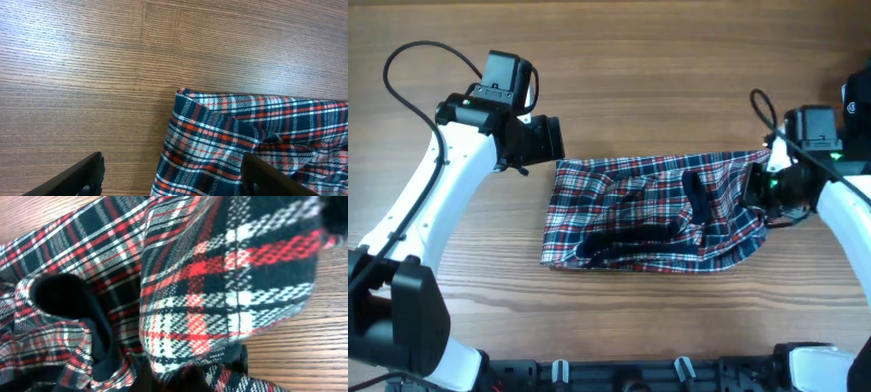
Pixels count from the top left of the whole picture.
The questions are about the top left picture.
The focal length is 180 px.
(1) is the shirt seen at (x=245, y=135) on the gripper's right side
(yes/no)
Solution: Yes
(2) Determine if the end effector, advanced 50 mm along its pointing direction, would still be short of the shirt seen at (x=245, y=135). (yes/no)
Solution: Yes
